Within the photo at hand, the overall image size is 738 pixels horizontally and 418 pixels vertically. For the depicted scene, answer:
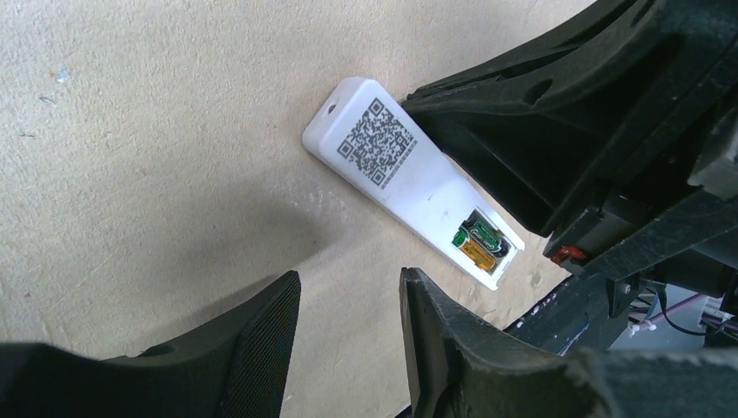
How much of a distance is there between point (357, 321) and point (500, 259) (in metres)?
0.090

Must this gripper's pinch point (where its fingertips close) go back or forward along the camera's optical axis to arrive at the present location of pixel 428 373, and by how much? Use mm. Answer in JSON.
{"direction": "back", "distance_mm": 50}

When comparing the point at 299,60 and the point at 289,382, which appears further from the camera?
the point at 289,382

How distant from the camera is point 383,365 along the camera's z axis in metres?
0.212

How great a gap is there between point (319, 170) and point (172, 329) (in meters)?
0.084

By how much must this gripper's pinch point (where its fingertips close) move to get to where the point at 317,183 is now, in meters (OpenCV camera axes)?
(-0.017, -0.037, 0.013)

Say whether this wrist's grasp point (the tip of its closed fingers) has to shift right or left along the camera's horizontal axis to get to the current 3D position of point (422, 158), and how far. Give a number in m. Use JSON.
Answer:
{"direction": "right", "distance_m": 0.029}

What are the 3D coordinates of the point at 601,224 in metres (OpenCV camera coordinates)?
(0.063, 0.003, 0.102)

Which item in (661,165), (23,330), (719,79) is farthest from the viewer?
(23,330)

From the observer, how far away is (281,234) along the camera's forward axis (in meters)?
0.157

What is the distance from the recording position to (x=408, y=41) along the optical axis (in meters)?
0.171

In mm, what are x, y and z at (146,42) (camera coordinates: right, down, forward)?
(-71, -53, 115)

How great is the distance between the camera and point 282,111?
145 mm

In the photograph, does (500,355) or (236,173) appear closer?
(500,355)

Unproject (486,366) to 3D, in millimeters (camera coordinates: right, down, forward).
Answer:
(16, 22, 54)

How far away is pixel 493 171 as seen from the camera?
151 mm

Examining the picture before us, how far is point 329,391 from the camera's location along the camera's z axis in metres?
0.193

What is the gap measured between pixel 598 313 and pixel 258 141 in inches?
14.49

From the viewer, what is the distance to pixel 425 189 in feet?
0.555

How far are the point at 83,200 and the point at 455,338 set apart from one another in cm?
11.8

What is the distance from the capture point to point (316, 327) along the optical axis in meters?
0.178

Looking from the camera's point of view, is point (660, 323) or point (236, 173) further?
point (660, 323)

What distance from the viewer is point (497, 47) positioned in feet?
0.678

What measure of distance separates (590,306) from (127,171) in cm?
38.2

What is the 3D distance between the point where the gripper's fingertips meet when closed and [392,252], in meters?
0.050

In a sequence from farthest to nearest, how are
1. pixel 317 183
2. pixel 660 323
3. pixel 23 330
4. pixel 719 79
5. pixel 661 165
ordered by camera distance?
1. pixel 660 323
2. pixel 317 183
3. pixel 23 330
4. pixel 661 165
5. pixel 719 79

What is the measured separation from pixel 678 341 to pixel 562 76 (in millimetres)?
685
